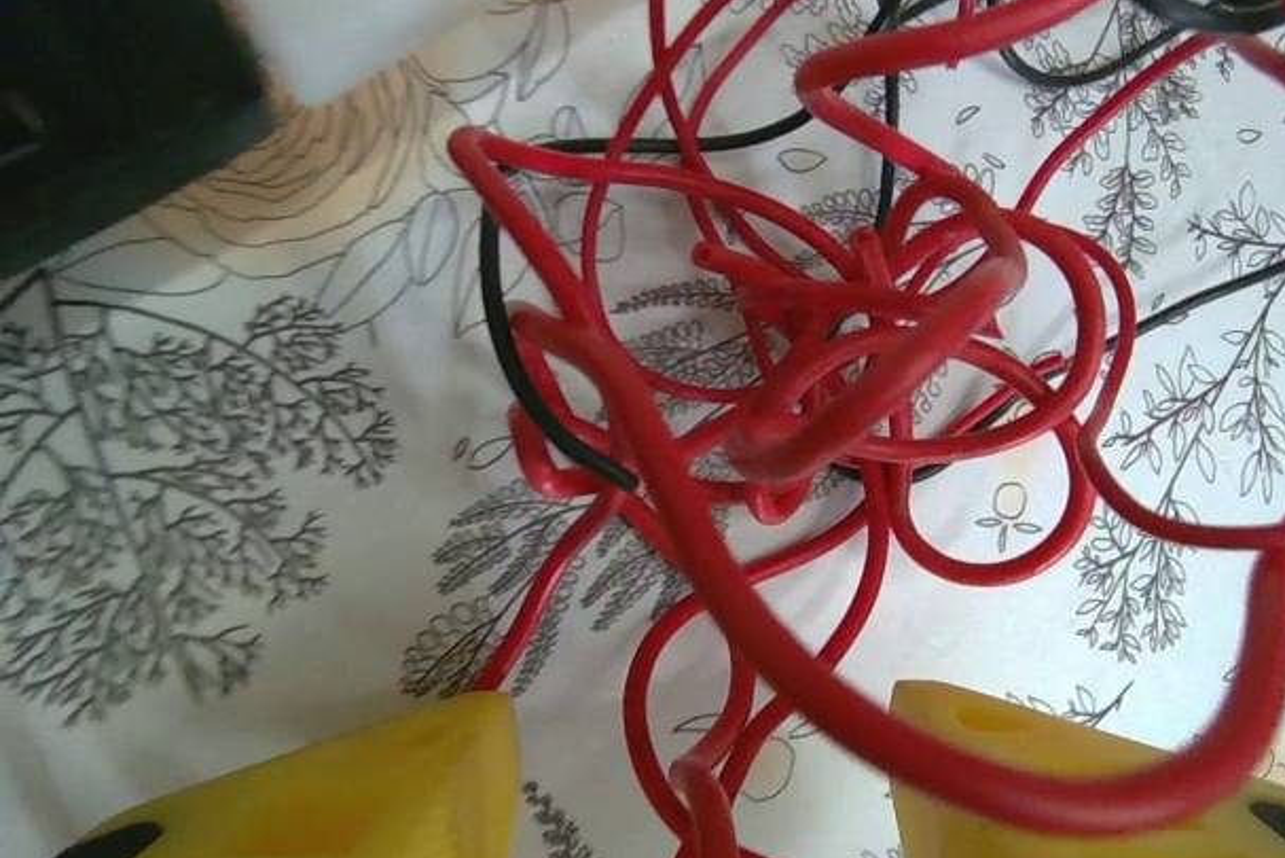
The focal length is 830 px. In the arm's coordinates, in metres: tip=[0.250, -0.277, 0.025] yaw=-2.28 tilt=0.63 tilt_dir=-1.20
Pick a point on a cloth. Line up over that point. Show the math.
Cloth: pixel (276, 530)
Going straight down, the gripper lands at: (673, 706)
Offset right in the picture ≈ -0.046 m
Offset up in the picture ≈ 0.023 m
Picture right, in the arm's axes = (cos(yaw), sin(yaw)) = (cos(-2.28), sin(-2.28)) = (-0.651, -0.759)
Picture up, in the arm's axes = (-sin(yaw), cos(yaw)) = (0.759, -0.651)
Move = offset right · picture right + offset up · picture up = -0.046 · (-0.651, -0.759) + 0.023 · (0.759, -0.651) = (0.047, 0.020) m
Goal = tip + move = (0.250, -0.277) + (0.047, 0.020) = (0.297, -0.257) m
Distance to move = √(0.047² + 0.020²) = 0.051 m
Lined up before moving (within 0.02 m)? 0.051 ≥ 0.02, so no
